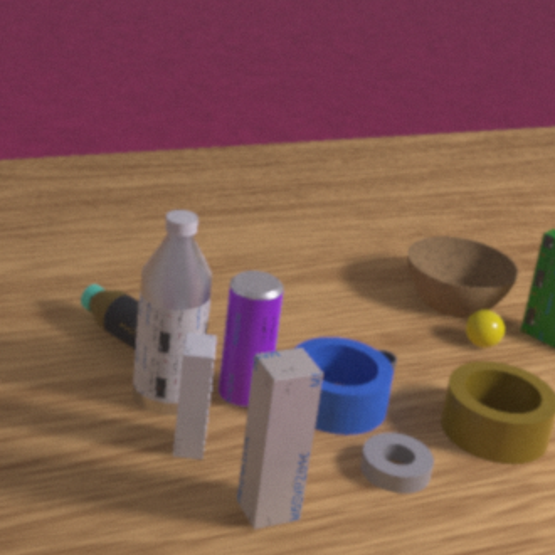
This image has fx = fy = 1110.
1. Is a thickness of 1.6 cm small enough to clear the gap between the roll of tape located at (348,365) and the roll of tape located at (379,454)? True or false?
true
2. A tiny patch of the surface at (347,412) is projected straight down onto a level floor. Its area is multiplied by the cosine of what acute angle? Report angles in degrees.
90
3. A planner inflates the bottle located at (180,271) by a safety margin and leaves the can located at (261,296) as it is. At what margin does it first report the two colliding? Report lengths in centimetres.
1.9
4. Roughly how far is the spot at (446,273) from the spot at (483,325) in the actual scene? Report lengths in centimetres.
16.2
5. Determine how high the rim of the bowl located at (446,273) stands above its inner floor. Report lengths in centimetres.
5.3
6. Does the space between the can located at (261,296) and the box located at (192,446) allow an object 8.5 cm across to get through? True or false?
false
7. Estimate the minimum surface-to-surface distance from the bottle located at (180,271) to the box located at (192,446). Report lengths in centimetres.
2.8
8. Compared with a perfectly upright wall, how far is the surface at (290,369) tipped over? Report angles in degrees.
88
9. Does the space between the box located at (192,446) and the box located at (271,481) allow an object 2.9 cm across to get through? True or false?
true
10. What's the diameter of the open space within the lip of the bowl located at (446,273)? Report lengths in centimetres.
13.0
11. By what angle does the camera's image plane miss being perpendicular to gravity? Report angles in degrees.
62
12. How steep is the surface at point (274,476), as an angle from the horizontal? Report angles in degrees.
90
